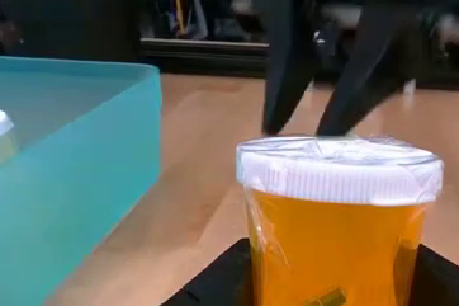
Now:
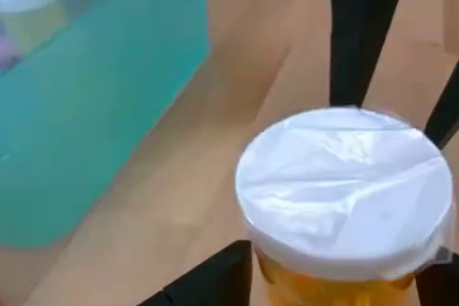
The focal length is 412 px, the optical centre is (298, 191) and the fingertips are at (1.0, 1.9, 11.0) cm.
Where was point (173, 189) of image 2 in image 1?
out of view
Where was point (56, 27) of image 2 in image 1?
[6, 155]
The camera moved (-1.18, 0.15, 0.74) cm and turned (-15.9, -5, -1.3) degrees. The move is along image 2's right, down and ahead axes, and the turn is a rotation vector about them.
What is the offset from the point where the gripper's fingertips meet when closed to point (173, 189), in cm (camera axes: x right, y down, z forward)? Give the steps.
In image 1: out of view, so can't triangulate
Estimated depth ≈ 18.5 cm
Right of the camera = (x - centre x) × depth / focal length = (173 - 298) × 18.5 / 412 = -5.6 cm
Down from the camera = (y - centre y) × depth / focal length = (189 - 191) × 18.5 / 412 = -0.1 cm
Offset = (right, down, depth) - fingertips = (-5.6, -0.1, 18.5) - (1.0, 1.9, 11.0) = (-6.6, -2.0, 7.5) cm
Would the fingertips close on that exact spot? no
